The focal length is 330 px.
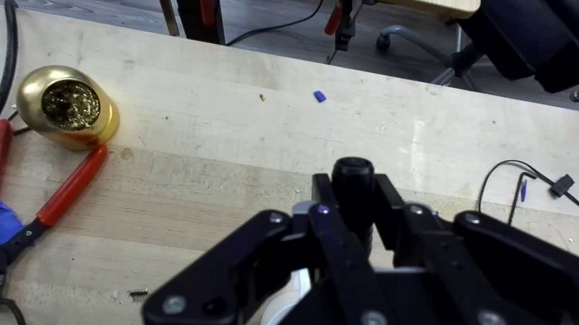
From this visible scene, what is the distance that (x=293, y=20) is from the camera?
1.43 meters

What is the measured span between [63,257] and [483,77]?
5.172 ft

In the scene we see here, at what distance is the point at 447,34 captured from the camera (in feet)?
4.99

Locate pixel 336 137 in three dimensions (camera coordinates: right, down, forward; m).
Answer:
(0.051, -0.029, 0.370)

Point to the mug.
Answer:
(281, 308)

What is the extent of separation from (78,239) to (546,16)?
1.10 metres

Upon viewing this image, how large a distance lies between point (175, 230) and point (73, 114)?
0.14 metres

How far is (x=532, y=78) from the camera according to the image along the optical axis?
1.44 m

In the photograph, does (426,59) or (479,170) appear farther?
(426,59)

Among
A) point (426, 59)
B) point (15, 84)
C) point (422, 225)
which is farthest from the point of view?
point (426, 59)

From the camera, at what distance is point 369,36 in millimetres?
1467

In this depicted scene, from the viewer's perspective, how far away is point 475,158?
38.5cm

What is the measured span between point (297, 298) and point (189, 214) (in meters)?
0.13

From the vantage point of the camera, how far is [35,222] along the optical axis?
11.93 inches

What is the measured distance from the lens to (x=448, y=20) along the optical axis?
1539 millimetres

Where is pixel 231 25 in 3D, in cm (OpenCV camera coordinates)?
(-25.2, -58.1, 139.0)

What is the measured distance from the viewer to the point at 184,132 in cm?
35.0

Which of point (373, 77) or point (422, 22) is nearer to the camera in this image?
point (373, 77)
